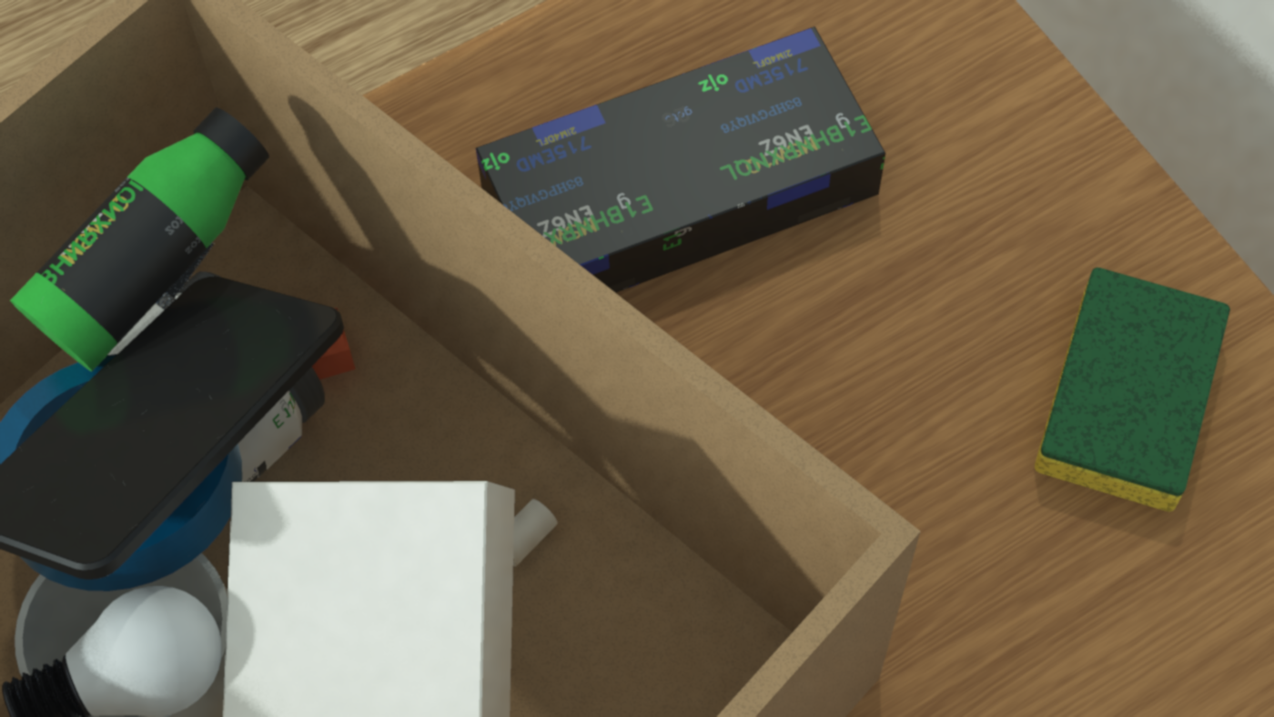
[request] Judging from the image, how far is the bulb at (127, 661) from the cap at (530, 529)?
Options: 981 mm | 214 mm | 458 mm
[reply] 214 mm
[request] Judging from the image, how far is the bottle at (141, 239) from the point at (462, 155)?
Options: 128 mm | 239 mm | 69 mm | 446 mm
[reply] 239 mm
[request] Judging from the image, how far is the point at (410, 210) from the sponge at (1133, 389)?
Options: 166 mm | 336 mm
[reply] 336 mm
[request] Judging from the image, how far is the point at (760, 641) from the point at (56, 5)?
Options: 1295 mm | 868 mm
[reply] 1295 mm
